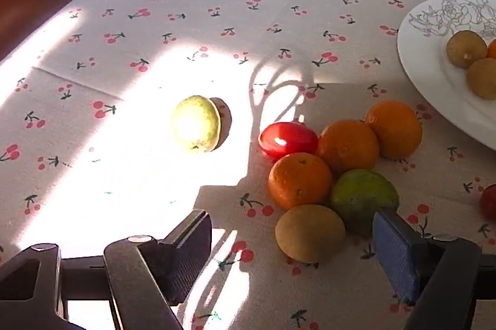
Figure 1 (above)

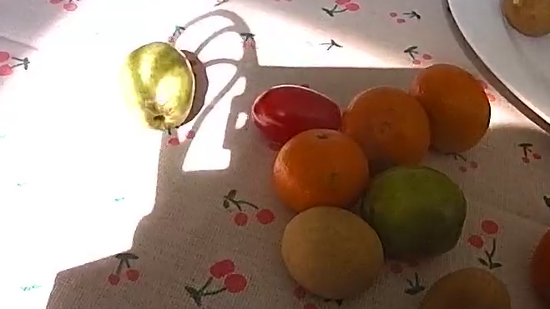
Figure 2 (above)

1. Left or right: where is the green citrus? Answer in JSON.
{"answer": "right"}
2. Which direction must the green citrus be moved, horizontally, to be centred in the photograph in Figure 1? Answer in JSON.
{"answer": "left"}
